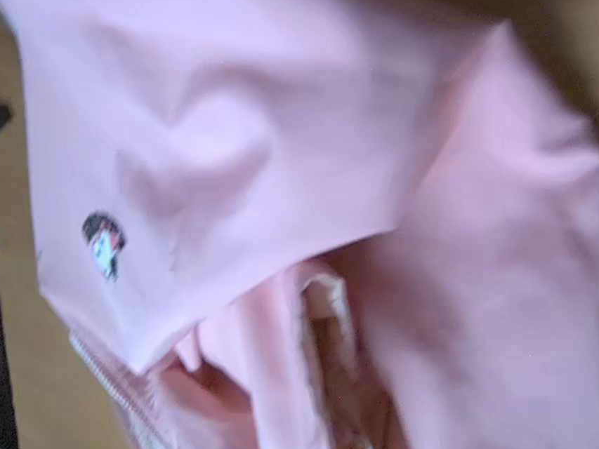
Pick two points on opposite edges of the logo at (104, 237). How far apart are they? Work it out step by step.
Physical span ≈ 3.3 cm
Edge pixels: (92, 212), (117, 264)
Apparent span = √((117 − 92)² + (264 − 212)²) = 58 px
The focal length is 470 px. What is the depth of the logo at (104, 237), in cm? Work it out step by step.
Distance = focal length × physical span / apparent span = 470 × 3.3 / 58 = 26.7 cm
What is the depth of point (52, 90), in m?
0.25
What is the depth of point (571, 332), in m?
0.17
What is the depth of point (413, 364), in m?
0.20
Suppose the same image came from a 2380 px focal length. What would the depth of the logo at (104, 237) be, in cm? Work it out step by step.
Distance = focal length × physical span / apparent span = 2380 × 3.3 / 58 = 135.4 cm
